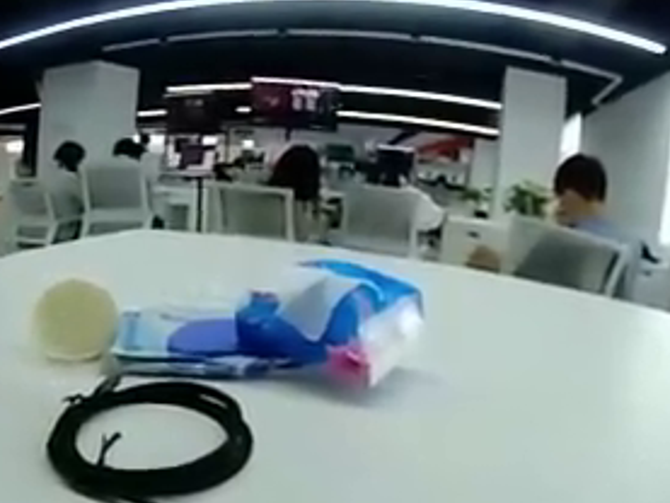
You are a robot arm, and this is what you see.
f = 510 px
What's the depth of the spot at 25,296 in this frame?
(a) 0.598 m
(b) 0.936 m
(a)
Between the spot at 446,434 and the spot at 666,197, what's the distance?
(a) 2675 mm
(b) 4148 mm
(b)
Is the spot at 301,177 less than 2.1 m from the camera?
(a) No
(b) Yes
(a)
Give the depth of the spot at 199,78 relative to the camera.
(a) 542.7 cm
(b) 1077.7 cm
(a)
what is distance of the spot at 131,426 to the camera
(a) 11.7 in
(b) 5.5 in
(a)
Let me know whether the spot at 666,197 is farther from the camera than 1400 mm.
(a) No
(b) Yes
(b)
